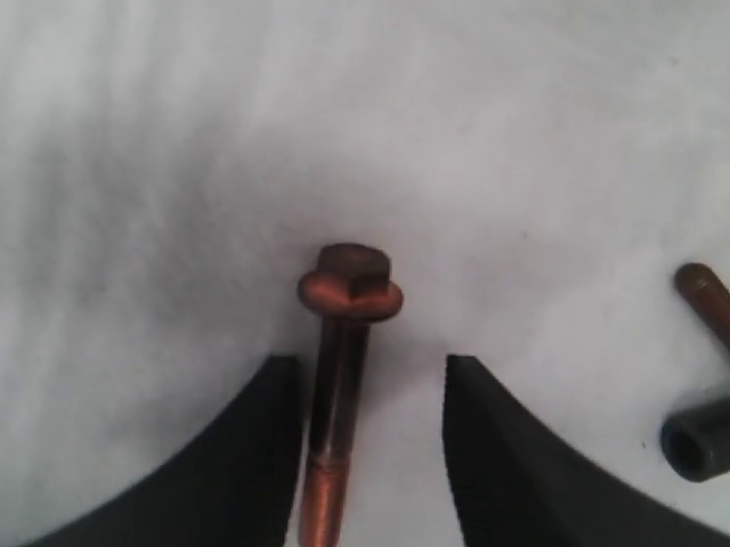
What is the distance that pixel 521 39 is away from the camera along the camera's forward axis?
0.374 feet

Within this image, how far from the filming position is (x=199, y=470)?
7.5 centimetres

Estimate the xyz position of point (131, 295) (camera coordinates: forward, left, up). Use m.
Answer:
(0.104, 0.043, -0.009)

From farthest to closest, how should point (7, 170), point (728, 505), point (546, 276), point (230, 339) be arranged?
point (728, 505) → point (546, 276) → point (230, 339) → point (7, 170)

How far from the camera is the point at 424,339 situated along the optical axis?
0.127 meters

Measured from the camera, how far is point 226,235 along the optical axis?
10.6 cm

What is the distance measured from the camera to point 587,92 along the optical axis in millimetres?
122

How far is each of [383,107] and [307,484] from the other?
0.264 feet

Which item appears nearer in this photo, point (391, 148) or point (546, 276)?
point (391, 148)

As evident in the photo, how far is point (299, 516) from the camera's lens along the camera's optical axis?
130mm

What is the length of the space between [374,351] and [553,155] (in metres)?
0.058

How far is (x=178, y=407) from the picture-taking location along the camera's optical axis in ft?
0.372

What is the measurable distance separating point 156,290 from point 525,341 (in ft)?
0.279

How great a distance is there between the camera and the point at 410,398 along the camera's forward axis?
13.1 cm

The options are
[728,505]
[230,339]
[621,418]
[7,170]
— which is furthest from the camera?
[728,505]

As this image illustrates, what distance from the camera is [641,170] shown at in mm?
133

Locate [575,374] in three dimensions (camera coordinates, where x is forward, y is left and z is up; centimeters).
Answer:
(14.5, -5.4, -3.2)

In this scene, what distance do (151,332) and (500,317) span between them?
7.6 centimetres

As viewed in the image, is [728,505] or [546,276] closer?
[546,276]

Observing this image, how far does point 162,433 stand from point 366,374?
0.043m

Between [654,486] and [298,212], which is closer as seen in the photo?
[298,212]

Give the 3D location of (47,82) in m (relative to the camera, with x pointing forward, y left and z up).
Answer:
(0.091, 0.051, 0.027)

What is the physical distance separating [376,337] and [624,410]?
7.9 cm
